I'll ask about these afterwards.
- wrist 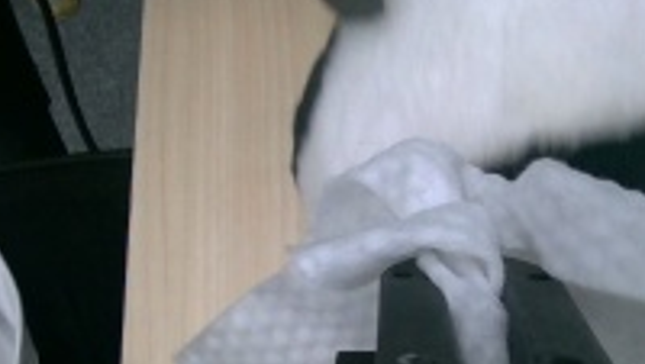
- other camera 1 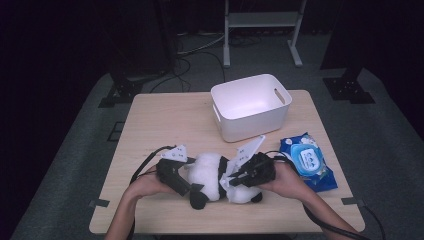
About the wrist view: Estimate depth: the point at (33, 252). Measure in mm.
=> about 411 millimetres
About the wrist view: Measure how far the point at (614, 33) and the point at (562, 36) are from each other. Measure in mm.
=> about 9 millimetres
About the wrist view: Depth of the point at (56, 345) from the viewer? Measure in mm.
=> about 358 millimetres
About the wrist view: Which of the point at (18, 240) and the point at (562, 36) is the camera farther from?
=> the point at (18, 240)
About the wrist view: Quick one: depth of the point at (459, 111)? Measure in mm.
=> about 116 millimetres
